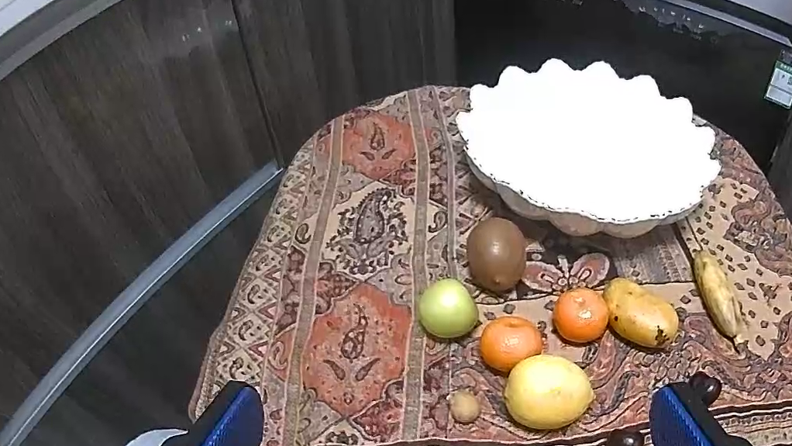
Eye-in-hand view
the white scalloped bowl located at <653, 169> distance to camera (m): 0.52
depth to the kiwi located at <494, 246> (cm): 40
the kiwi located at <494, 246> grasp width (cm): 5
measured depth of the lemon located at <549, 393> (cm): 31
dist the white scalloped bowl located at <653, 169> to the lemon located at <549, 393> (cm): 33
